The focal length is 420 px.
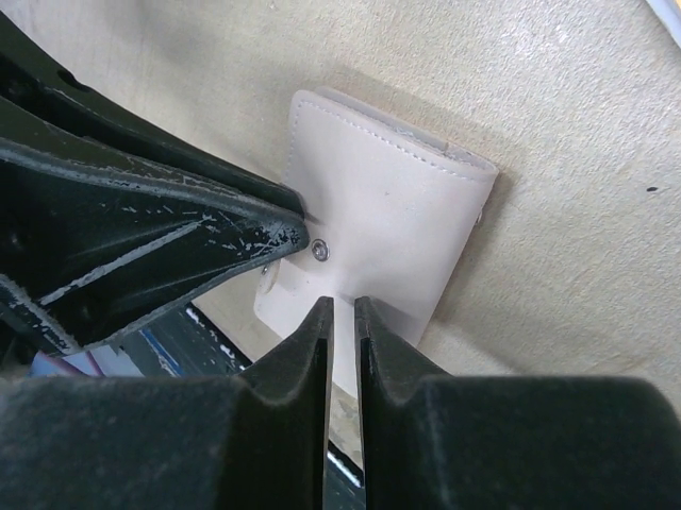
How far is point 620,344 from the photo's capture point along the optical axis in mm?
119

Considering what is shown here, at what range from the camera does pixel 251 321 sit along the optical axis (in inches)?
9.41

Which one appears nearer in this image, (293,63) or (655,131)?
(655,131)

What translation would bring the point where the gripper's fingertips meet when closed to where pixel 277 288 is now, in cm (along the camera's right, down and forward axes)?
(-2.9, -0.4, 3.1)

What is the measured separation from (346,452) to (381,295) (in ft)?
0.370

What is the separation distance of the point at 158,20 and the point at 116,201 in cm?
15.2

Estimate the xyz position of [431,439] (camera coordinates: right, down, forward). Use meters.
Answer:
(0.008, 0.016, 0.037)

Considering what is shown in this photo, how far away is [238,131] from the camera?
19.9 centimetres

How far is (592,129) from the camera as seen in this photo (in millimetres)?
109

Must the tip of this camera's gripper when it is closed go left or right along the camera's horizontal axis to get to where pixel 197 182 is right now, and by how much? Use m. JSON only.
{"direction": "left", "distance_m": 0.043}

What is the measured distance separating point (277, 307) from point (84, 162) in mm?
101

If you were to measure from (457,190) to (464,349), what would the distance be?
6.3 centimetres

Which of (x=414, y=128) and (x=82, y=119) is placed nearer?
(x=82, y=119)

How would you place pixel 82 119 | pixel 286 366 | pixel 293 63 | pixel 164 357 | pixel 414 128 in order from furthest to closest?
pixel 164 357, pixel 293 63, pixel 414 128, pixel 82 119, pixel 286 366

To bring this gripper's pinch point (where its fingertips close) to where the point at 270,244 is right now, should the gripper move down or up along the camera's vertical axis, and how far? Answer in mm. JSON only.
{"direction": "up", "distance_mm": 21}

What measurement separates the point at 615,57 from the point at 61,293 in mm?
159

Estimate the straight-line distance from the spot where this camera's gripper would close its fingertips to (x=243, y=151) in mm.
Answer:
99

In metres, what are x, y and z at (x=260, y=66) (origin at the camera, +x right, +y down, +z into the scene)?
(-0.038, -0.084, 0.178)

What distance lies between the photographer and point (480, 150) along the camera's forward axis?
12.9cm

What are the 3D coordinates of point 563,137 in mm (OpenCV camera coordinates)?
(59, -34, 114)

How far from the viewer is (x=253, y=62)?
0.180 metres

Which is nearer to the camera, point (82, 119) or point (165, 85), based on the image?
point (82, 119)

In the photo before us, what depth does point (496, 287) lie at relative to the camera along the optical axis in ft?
0.455

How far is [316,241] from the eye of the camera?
0.156 m

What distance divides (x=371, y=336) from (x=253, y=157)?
12.6cm

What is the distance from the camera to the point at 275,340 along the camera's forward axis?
22.9 centimetres

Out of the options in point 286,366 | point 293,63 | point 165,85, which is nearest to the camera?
point 286,366
